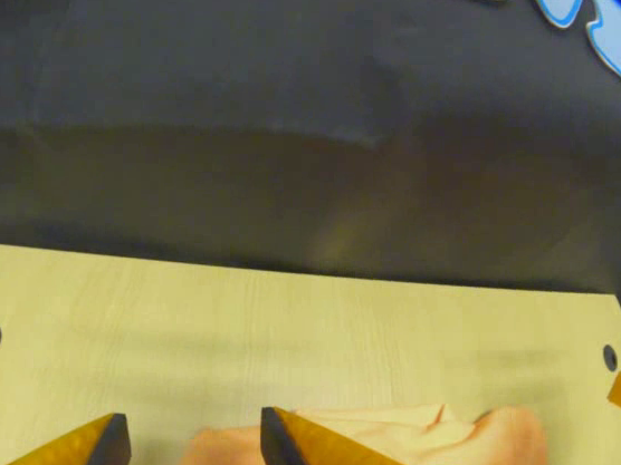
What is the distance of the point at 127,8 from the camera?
0.152m

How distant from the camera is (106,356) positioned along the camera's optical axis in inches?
9.42

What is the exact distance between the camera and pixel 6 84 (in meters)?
0.156

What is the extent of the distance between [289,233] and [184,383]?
16.6cm

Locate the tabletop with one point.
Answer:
(196,329)

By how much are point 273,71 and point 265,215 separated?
131 mm

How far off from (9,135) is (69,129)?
5.2 centimetres

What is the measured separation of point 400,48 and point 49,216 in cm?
31.3

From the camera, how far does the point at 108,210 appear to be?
25.4 centimetres

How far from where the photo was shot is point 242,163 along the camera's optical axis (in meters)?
0.251

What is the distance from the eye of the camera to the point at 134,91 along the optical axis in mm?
194

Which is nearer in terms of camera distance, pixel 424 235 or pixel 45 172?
pixel 45 172

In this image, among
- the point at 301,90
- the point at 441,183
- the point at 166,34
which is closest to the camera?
the point at 166,34

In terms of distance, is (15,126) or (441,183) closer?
(15,126)

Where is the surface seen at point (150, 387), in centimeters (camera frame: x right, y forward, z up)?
(-11.8, 23.3, -13.9)

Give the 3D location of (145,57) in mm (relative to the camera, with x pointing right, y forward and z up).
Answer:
(-90, 180, 127)

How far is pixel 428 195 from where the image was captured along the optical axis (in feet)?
0.977

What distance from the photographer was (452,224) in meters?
0.328
